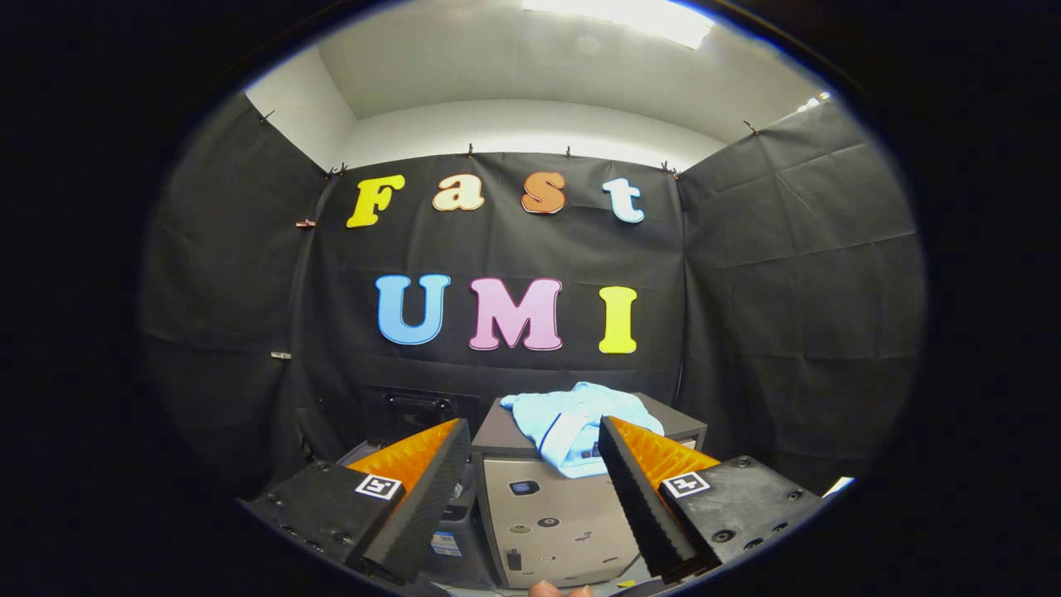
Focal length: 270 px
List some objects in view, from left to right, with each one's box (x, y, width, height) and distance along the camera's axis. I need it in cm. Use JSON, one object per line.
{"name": "black curtain", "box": [293, 153, 392, 295], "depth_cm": 111.7}
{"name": "blue letter U", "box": [375, 274, 75, 71], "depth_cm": 99.0}
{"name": "pink letter M", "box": [469, 278, 93, 73], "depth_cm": 104.2}
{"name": "light blue folded cloth", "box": [500, 382, 164, 96], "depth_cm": 37.7}
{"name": "brown letter S", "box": [521, 172, 44, 42], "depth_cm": 111.7}

